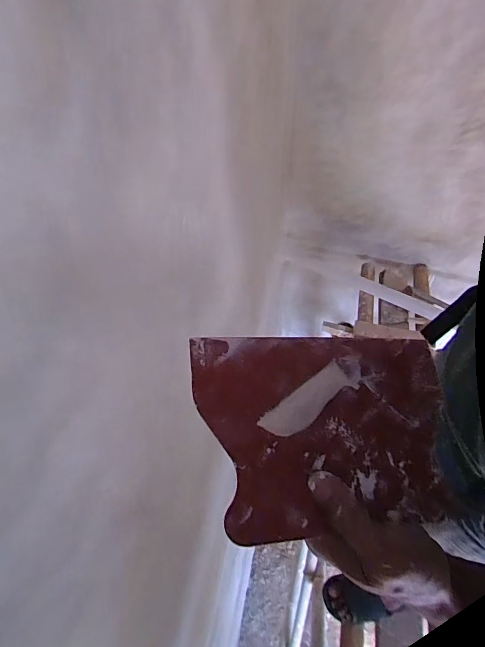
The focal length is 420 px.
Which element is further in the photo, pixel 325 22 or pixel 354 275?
pixel 354 275

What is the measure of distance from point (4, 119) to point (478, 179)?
1.757 metres

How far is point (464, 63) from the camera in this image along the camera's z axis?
1350 mm

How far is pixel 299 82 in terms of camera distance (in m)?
1.482

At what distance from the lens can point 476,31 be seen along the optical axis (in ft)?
4.218

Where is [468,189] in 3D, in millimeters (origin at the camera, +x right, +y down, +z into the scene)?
(886, -525, 1643)

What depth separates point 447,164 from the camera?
160.8 cm

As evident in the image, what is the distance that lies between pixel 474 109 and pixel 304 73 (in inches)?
23.36

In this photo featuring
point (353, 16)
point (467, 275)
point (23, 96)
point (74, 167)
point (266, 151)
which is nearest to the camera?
point (23, 96)

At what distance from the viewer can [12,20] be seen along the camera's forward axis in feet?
0.793

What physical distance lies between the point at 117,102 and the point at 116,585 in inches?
26.35

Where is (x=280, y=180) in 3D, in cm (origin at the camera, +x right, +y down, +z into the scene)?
(16.6, -61.6, 180.9)

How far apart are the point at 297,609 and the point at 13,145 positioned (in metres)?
2.406

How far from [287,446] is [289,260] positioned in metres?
1.750

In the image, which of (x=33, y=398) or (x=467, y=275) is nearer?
(x=33, y=398)

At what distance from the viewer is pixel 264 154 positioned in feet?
5.626

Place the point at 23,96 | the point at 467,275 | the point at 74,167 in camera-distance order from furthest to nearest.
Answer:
the point at 467,275 > the point at 74,167 > the point at 23,96

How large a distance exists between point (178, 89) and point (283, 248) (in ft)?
4.880

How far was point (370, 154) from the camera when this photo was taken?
1.670 m

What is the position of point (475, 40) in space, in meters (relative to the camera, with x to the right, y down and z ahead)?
(0.725, -0.880, 1.301)

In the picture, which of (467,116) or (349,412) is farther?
(467,116)

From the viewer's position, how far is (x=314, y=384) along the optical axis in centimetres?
33.0

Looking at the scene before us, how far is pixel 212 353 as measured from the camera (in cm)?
31.9
